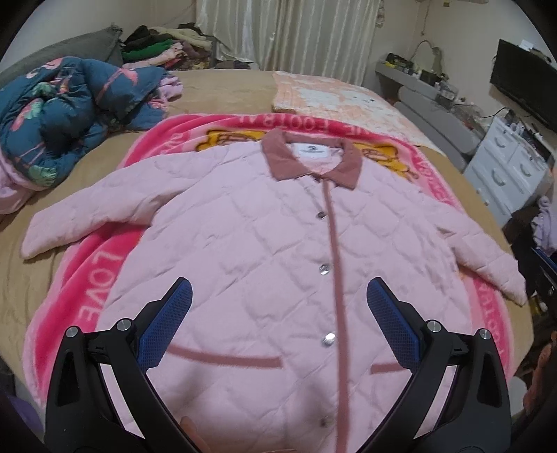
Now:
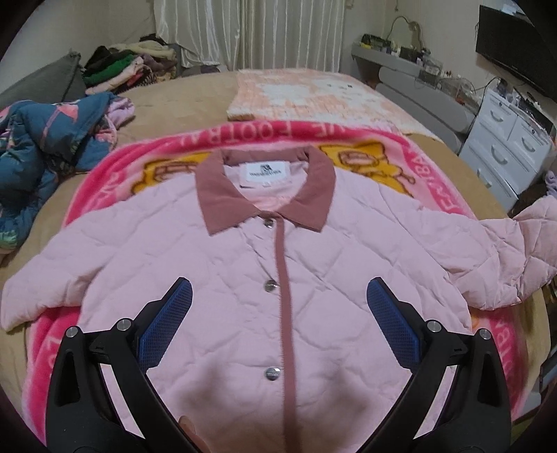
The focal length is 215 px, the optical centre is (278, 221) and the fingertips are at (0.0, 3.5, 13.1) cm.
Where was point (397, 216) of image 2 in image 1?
[404, 191]
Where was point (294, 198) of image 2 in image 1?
[335, 168]
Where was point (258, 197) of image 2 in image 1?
[308, 165]
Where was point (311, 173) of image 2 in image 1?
[346, 155]
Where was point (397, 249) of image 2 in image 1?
[405, 209]
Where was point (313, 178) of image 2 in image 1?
[348, 158]
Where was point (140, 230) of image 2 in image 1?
[216, 171]
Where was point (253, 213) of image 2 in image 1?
[307, 172]
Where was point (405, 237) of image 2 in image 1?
[409, 204]
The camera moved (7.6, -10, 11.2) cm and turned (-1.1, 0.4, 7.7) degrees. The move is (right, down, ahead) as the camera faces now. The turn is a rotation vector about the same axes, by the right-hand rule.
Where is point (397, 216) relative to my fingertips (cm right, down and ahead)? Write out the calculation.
In image 1: (404, 191)
Lens distortion: too large to triangulate
Depth by eye ~ 29.6 cm
Right of the camera ~ 18.5 cm
Down from the camera ~ -0.7 cm
From the fingertips = (right, down, depth) - fingertips = (18.5, -0.7, 29.6) - (0.0, 3.5, 13.1) = (18.5, -4.2, 16.5) cm
Between the fingers? no
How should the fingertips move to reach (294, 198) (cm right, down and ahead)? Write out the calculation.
In image 1: (335, 168)
Lens distortion: too large to triangulate
Depth by eye ~ 32.0 cm
Right of the camera = (x - centre x) * depth / focal length = (294 - 278) * 32.0 / 215 = 2.4 cm
Down from the camera = (y - centre y) * depth / focal length = (198 - 221) * 32.0 / 215 = -3.4 cm
From the fingertips = (right, down, depth) - fingertips = (2.4, -3.4, 32.0) - (0.0, 3.5, 13.1) = (2.4, -6.9, 18.9) cm
Between the fingers? no
